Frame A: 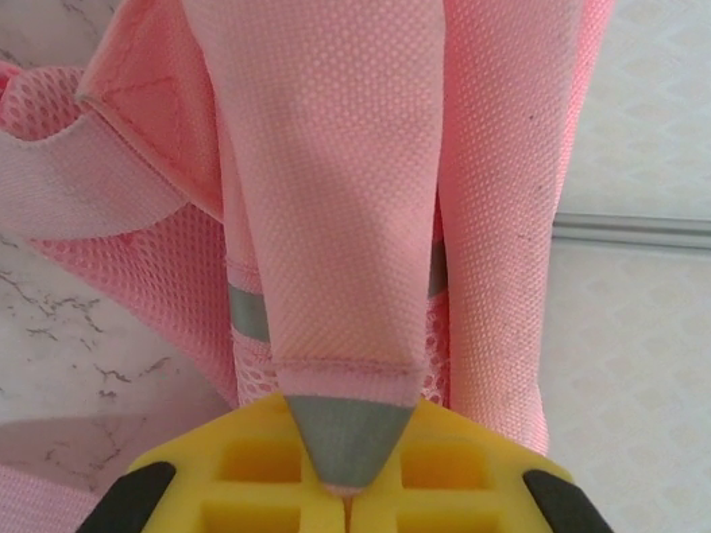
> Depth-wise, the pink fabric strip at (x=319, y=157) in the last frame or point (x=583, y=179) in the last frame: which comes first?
pink fabric strip at (x=319, y=157) in the last frame
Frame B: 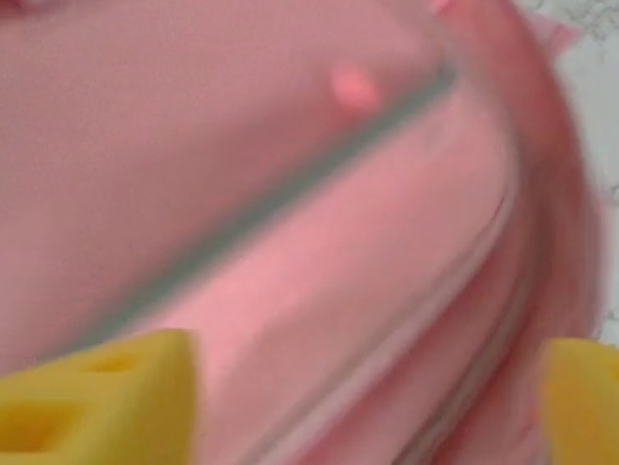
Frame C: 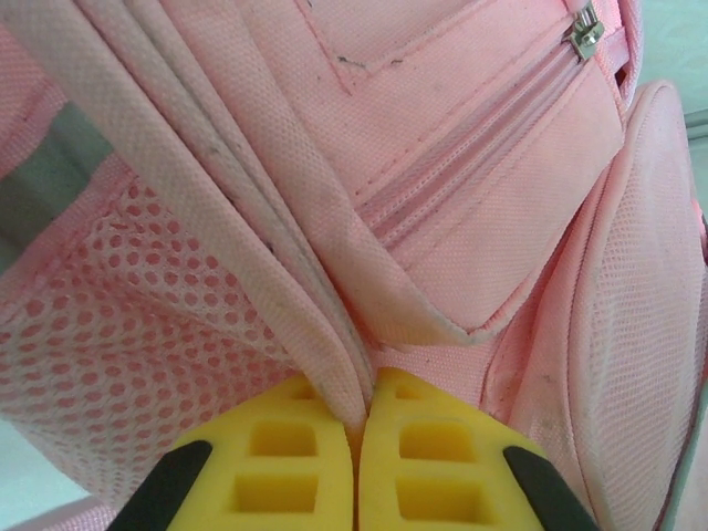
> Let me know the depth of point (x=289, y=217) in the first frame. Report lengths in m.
0.062
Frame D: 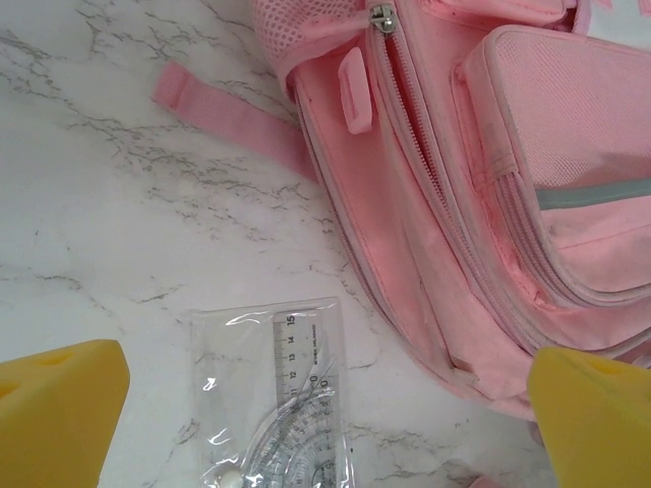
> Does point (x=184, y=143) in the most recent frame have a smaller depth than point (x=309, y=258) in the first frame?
no
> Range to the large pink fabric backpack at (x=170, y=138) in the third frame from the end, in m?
0.216
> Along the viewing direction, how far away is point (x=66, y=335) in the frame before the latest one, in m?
0.078
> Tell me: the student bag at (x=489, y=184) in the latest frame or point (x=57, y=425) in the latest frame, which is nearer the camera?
point (x=57, y=425) in the latest frame
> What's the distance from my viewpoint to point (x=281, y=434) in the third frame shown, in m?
0.071
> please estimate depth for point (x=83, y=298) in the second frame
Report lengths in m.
0.198
